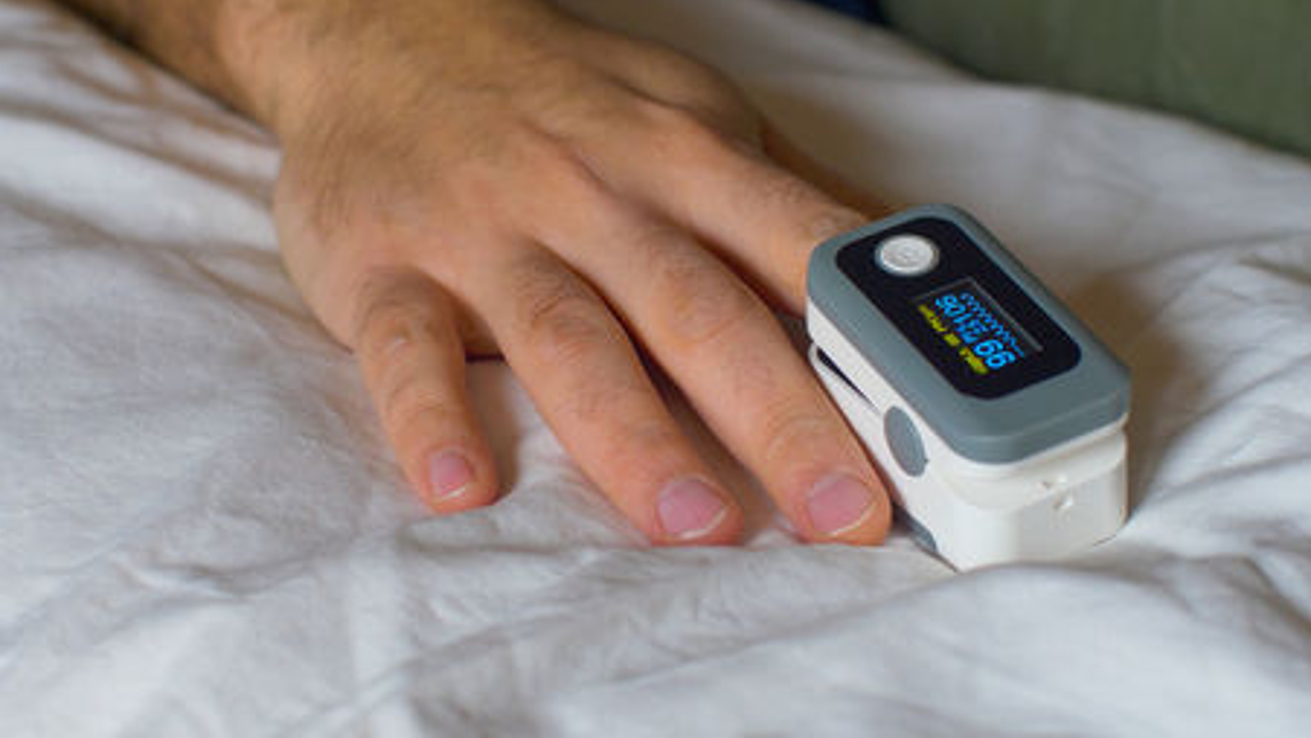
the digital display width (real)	0.010m
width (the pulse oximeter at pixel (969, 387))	0.037m
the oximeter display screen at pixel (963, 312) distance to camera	0.393m
